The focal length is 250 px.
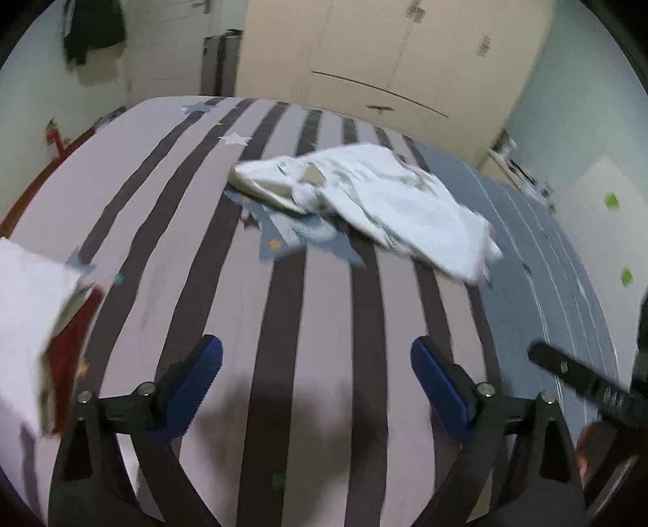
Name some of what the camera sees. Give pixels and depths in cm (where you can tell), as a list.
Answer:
- cream wardrobe (385, 61): 89.2 cm
- black jacket (93, 28)
- striped bedspread (319, 307): 27.0 cm

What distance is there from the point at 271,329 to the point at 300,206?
0.179m

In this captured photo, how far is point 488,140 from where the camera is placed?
1.124 m

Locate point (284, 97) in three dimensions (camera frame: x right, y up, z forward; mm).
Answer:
(-177, 885, 1082)

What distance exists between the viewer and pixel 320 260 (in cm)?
31.0

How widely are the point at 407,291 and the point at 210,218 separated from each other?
0.914ft

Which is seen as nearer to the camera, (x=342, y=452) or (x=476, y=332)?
(x=342, y=452)

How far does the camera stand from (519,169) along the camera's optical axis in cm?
98.7

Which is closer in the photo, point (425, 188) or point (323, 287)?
point (323, 287)

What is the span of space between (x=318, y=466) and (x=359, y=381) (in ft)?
0.314

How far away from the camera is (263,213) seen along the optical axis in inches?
13.21

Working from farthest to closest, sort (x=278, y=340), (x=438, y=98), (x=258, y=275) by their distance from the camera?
(x=438, y=98)
(x=258, y=275)
(x=278, y=340)

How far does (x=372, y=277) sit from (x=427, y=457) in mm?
229

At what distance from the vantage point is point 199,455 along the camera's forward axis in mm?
151

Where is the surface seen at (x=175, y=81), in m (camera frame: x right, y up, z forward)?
(-1.111, 1.441, 1.306)

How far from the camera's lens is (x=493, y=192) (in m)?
0.628

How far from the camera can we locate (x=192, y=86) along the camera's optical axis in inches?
53.76

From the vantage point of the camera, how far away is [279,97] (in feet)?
3.564
